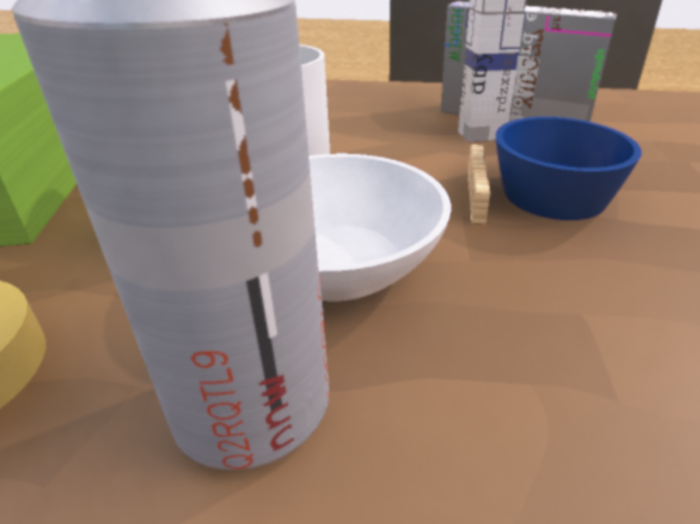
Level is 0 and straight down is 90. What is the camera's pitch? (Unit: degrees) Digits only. 36
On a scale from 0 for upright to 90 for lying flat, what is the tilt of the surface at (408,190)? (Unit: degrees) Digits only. 26
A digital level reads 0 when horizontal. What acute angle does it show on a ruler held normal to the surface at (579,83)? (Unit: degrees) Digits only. 0
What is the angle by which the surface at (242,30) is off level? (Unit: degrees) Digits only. 90
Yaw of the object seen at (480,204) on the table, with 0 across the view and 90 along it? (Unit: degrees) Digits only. 80
